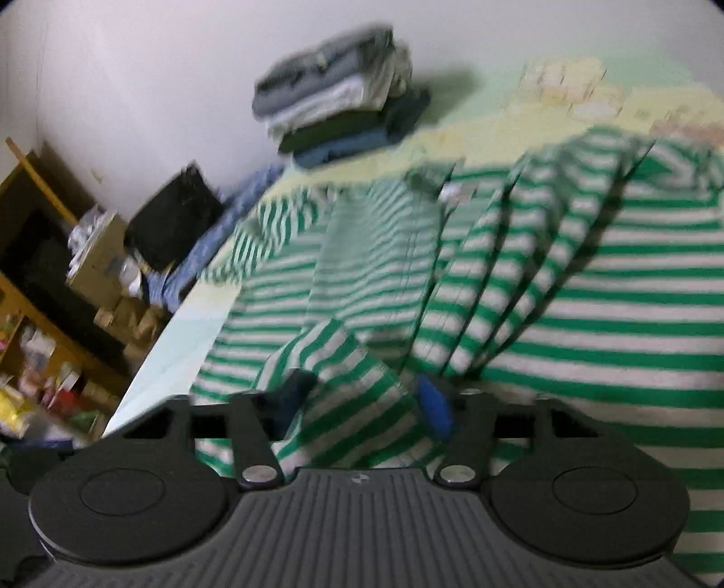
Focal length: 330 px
Question: What depth would a depth sensor at the camera report for pixel (421, 276) in cm?
Answer: 21.3 centimetres

Question: Camera distance of pixel (634, 407) in cm?
Answer: 10.9 centimetres

Question: How far off is pixel (220, 299) from whoever took this picture in cm?
Answer: 41.2 centimetres

